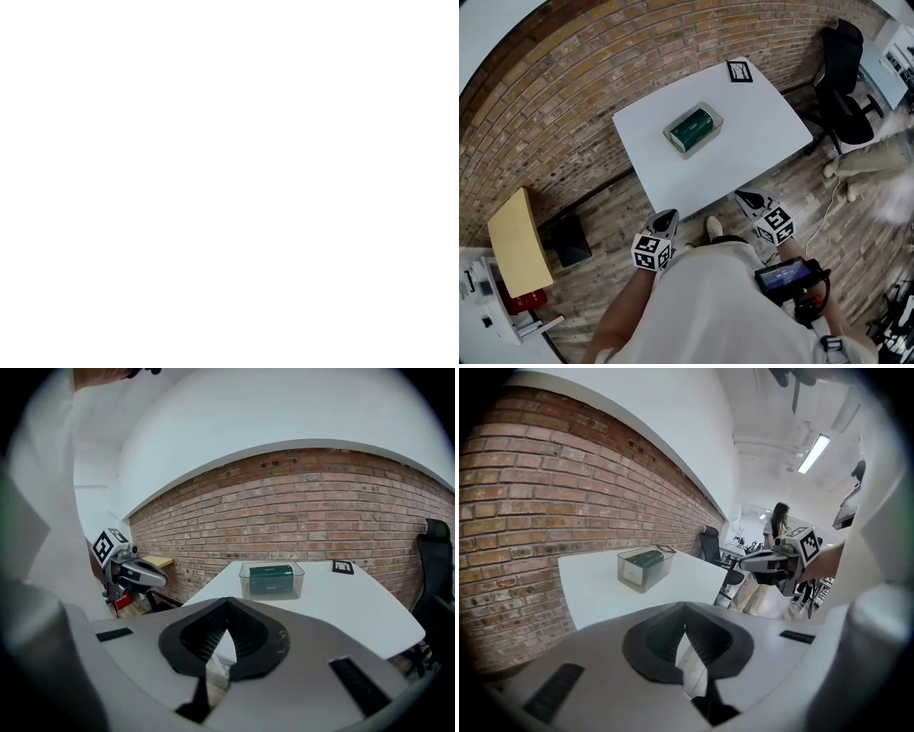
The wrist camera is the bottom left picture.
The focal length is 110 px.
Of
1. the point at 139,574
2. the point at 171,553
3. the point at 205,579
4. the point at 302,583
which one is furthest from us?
the point at 171,553

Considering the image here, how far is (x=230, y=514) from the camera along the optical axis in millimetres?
736

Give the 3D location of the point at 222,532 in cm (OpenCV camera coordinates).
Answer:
(-3.7, -11.5, 79.6)

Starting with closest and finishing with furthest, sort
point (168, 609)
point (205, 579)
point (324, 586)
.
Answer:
point (324, 586) < point (205, 579) < point (168, 609)

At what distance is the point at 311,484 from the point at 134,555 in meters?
0.860

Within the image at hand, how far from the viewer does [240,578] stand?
0.354 meters

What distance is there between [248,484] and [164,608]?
176.9cm

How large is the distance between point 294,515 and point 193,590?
3.804 feet

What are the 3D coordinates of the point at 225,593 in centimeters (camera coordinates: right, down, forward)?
(-0.9, 18.6, 42.0)

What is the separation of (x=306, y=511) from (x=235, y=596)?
59.7 cm

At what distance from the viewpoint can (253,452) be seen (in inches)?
19.66

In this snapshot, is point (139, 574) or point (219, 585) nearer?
point (139, 574)

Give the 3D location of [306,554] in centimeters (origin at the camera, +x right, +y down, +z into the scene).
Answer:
(48.6, 4.1, 58.1)

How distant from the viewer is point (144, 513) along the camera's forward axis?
1.258 metres

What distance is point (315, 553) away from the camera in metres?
0.553

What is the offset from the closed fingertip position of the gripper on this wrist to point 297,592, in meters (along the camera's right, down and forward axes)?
(0.238, 0.097, 0.202)

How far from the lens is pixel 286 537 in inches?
24.20

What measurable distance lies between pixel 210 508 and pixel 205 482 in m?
0.219

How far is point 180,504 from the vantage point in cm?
91.8

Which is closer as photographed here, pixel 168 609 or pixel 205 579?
pixel 205 579

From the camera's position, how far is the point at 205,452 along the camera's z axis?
57.3 cm

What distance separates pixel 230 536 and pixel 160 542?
945 millimetres

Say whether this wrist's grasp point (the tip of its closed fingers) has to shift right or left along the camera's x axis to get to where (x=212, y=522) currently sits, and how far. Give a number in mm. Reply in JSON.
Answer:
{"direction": "left", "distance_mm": 108}

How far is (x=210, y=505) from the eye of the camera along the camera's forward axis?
0.787 meters

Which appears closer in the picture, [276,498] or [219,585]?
[219,585]

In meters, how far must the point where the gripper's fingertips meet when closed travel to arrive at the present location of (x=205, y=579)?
0.931

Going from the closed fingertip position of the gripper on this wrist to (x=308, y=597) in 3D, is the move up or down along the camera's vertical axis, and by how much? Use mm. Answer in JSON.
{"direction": "down", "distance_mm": 123}
